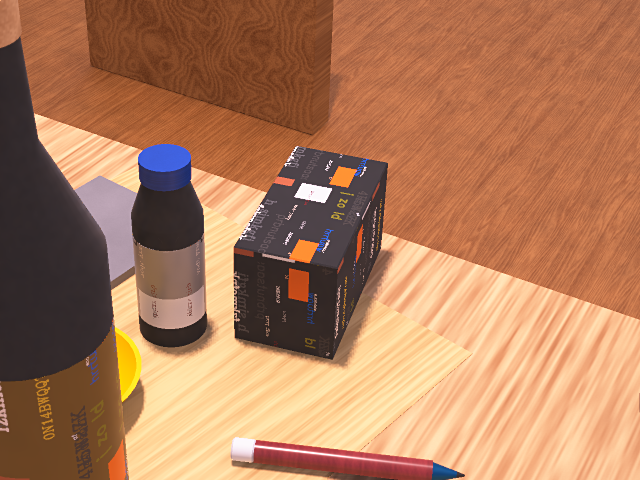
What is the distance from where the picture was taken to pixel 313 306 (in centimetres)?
67.1

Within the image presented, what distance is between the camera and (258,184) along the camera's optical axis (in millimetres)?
1980

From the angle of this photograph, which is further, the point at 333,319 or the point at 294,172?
the point at 294,172

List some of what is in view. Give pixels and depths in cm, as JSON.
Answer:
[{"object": "box", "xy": [309, 252], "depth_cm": 66.1}]

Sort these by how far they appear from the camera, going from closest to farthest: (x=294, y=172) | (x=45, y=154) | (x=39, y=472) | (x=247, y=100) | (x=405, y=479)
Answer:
(x=45, y=154) < (x=39, y=472) < (x=405, y=479) < (x=294, y=172) < (x=247, y=100)

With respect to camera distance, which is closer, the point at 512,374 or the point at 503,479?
the point at 503,479

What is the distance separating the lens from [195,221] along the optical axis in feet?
2.143

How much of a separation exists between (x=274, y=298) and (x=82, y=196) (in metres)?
0.211

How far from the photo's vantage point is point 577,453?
0.637m

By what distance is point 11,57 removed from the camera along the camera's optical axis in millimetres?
401

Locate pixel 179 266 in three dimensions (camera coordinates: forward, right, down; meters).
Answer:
(0.661, -0.082, 0.016)

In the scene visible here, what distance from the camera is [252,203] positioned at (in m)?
0.829

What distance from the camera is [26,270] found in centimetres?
43.0

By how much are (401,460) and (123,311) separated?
21.7 centimetres

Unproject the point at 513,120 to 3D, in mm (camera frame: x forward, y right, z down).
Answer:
(2197, 377, -233)

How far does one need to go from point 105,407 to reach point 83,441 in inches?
0.67

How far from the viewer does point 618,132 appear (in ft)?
7.130

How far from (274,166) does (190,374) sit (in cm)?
137.0
